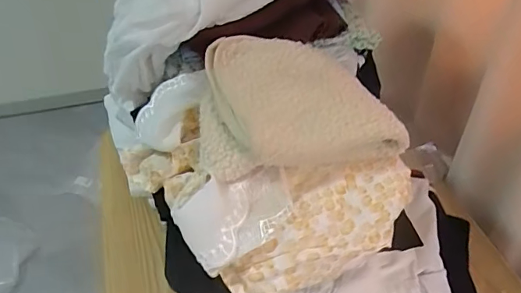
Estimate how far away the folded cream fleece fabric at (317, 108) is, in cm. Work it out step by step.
Opposite edges: (201, 130), (407, 130)
True size ~ 22.1 cm
Apparent size = 407 - 201 = 206 px
Focal length ~ 450 px
Depth = focal length * true size / apparent size = 450 * 22.1 / 206 = 48.3 cm
